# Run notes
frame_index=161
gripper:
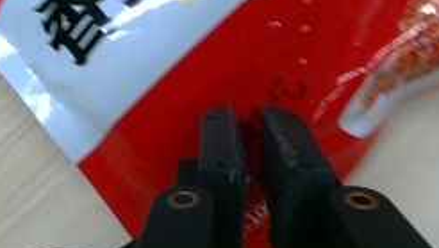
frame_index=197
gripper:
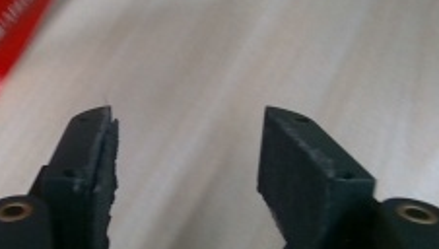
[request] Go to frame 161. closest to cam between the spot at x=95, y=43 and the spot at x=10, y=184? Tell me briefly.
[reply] That would be the spot at x=95, y=43.
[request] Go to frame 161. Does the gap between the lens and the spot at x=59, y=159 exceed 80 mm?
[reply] Yes
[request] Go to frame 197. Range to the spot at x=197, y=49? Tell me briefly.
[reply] 171 mm or so.
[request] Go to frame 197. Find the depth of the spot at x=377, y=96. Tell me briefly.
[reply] About 165 mm.
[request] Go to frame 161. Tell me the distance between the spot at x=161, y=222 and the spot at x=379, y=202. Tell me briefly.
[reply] Around 39 mm.
